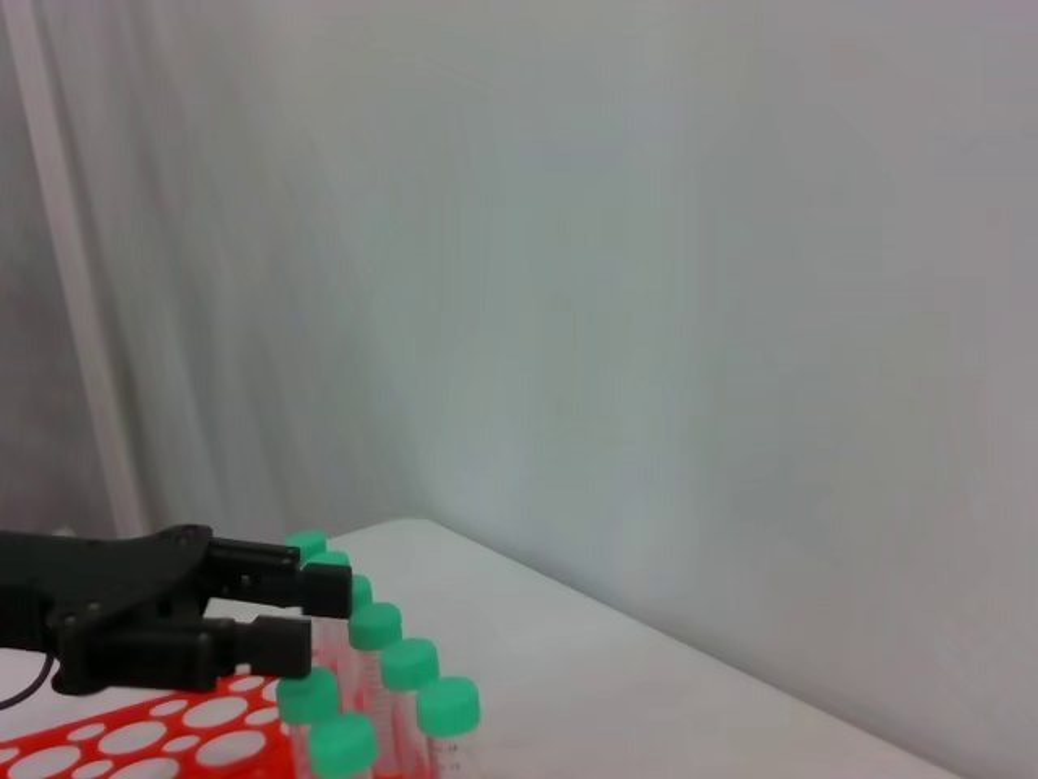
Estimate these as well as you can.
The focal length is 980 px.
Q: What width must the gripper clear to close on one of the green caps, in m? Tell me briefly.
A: It's about 0.020m across.
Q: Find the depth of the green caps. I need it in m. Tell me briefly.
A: It's roughly 0.380m from the lens.
